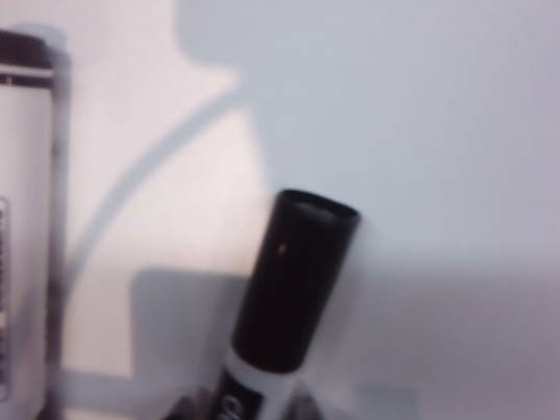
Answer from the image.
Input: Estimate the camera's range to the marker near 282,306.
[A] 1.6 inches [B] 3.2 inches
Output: [B] 3.2 inches
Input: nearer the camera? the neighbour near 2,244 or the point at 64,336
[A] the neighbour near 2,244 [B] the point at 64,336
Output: [A] the neighbour near 2,244
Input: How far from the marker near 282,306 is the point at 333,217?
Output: 0.7 inches
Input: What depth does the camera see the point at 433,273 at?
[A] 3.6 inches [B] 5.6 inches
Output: [A] 3.6 inches
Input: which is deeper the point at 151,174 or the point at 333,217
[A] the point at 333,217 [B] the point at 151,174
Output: [B] the point at 151,174
